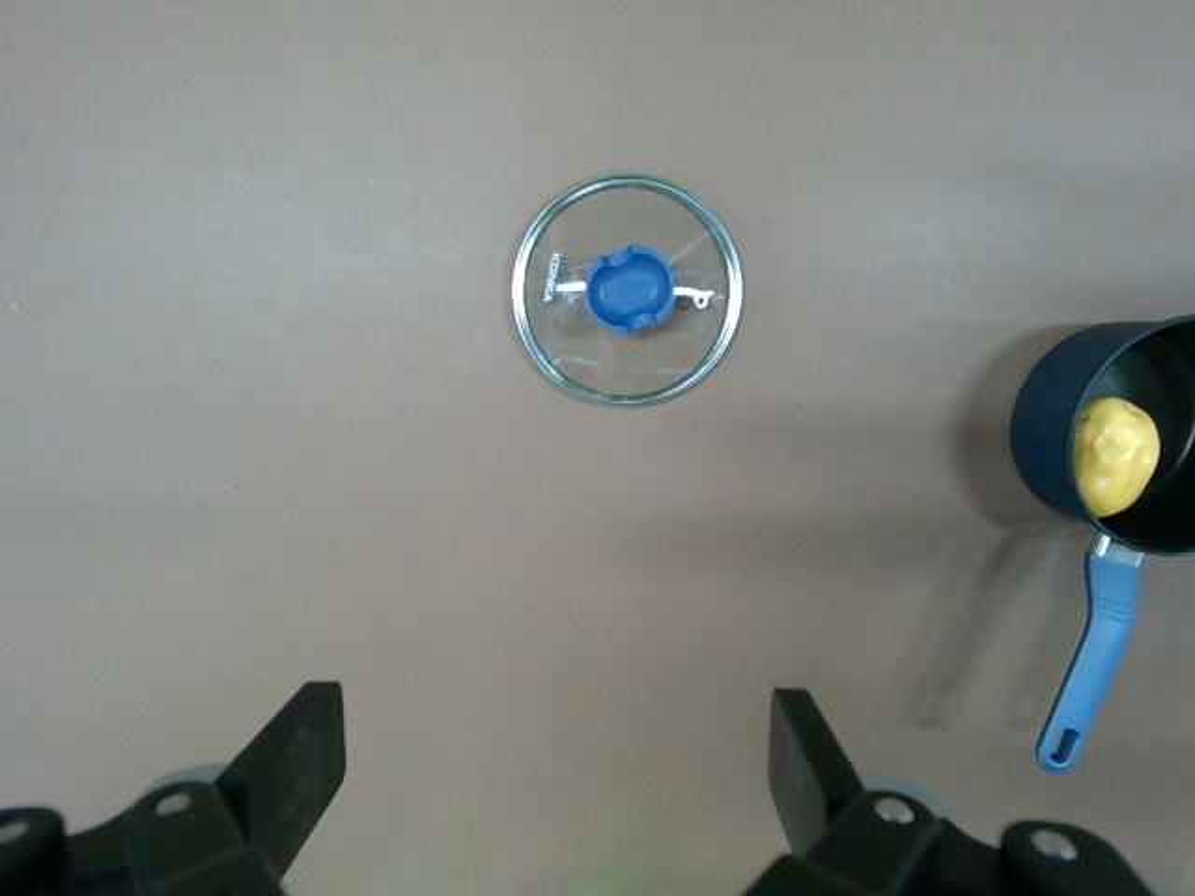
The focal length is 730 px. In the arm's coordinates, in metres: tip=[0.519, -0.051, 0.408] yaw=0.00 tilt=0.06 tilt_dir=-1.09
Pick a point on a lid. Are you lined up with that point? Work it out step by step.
Lid: pixel (628, 279)
Spot straight below the gripper: (576, 461)
Gap right in the image ≈ 0.041 m
Gap up in the image ≈ 0.136 m
Image right, in the arm's axes = (cos(yaw), sin(yaw)) = (cos(0.00), sin(0.00)) = (1.000, 0.000)
Image up, in the arm's axes = (-sin(yaw), cos(yaw)) = (0.000, 1.000)
Move = gap right × image right + gap up × image up = 0.041 × (1.000, 0.000) + 0.136 × (0.000, 1.000) = (0.041, 0.136) m
Goal = tip + move = (0.519, -0.051) + (0.041, 0.136) = (0.560, 0.085) m
Length of the move = √(0.041² + 0.136²) = 0.142 m
Lined up (within 0.02 m)? 0.142 ≥ 0.02, so no
